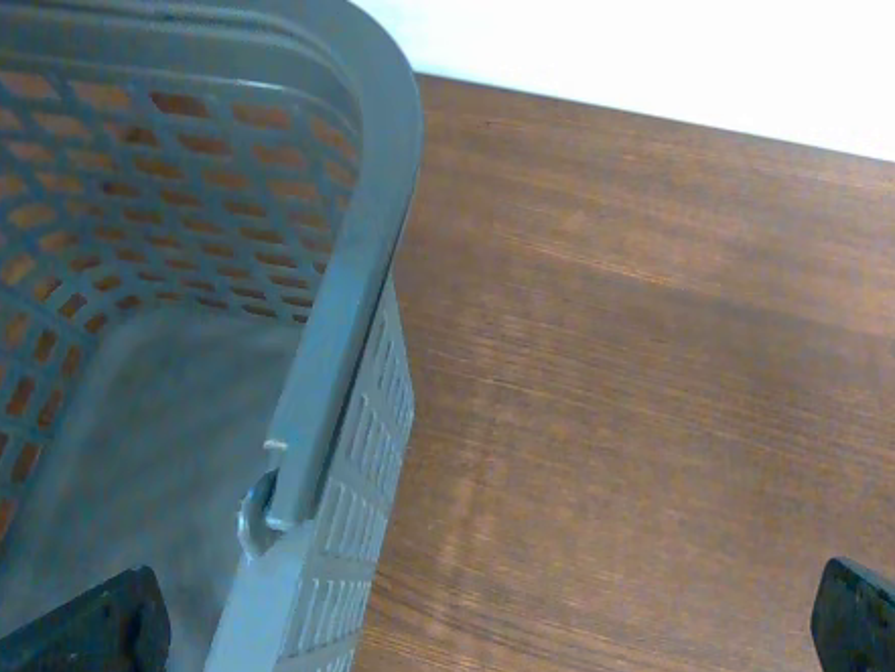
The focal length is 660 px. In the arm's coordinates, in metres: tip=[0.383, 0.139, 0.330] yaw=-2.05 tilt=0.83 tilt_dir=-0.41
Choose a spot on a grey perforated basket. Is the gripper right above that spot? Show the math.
Grey perforated basket: at (130, 163)
Where the gripper would land: (533, 620)
Offset right in the picture ≈ -0.188 m
Offset up in the picture ≈ 0.202 m
Picture right, in the arm's axes = (cos(yaw), sin(yaw)) = (cos(-2.05), sin(-2.05)) = (-0.461, -0.887)
Picture up, in the arm's axes = (-sin(yaw), cos(yaw)) = (0.887, -0.461)
Move = offset right × picture right + offset up × picture up = -0.188 × (-0.461, -0.887) + 0.202 × (0.887, -0.461) = (0.266, 0.074) m
Target = tip + move = (0.383, 0.139) + (0.266, 0.074) = (0.649, 0.213) m
Distance to move = √(0.266² + 0.074²) = 0.276 m
Lined up (within 0.02 m)? 0.276 ≥ 0.02, so no
